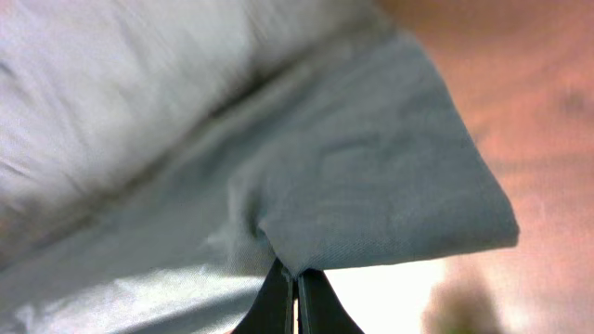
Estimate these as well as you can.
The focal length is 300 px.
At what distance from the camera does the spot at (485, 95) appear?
22.7 cm.

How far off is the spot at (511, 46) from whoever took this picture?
21.8 cm.

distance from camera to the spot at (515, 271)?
23.9 cm.

